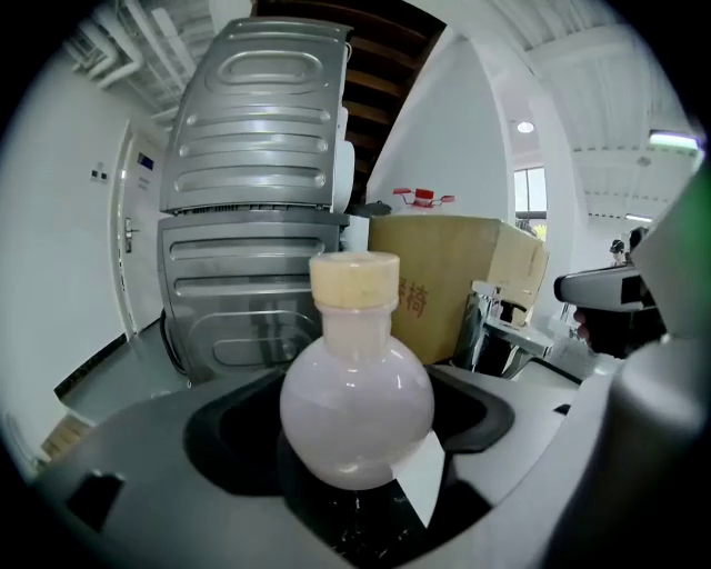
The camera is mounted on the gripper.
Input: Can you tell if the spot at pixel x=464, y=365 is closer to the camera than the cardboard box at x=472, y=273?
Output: yes
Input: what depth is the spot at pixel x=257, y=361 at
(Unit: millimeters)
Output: approx. 431 mm
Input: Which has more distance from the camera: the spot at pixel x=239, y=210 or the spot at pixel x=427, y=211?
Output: the spot at pixel x=427, y=211
